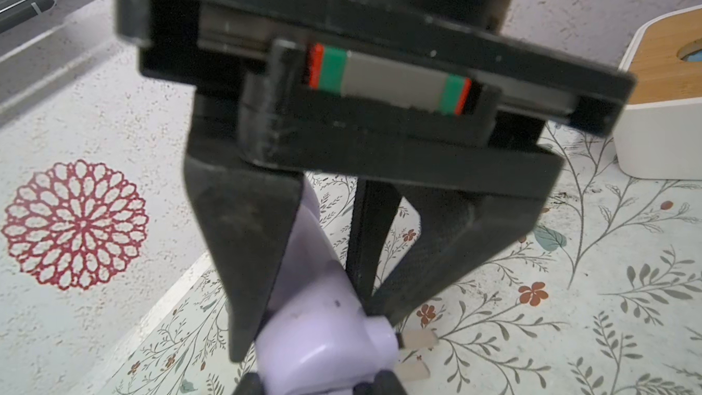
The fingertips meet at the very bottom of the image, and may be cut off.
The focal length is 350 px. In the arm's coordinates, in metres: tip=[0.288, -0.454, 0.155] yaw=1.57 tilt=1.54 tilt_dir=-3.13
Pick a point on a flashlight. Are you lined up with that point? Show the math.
Flashlight: pixel (318, 356)
Spot straight below the gripper: (325, 388)
Offset right in the image ≈ 0.006 m
Offset up in the image ≈ -0.001 m
Image right, in the arm's axes = (cos(yaw), sin(yaw)) = (cos(1.57), sin(1.57)) = (0.001, 1.000)
Image up, in the arm's axes = (-sin(yaw), cos(yaw)) = (-1.000, 0.001)
Move = offset right * image right + offset up * image up = 0.006 * (0.001, 1.000) + (-0.001) * (-1.000, 0.001) = (0.001, 0.006) m
New position = tip + move = (0.288, -0.454) + (0.001, 0.006) = (0.289, -0.448) m
Distance to move = sqrt(0.001^2 + 0.006^2) = 0.006 m
Lined up (within 0.02 m)? 0.006 < 0.02, so yes
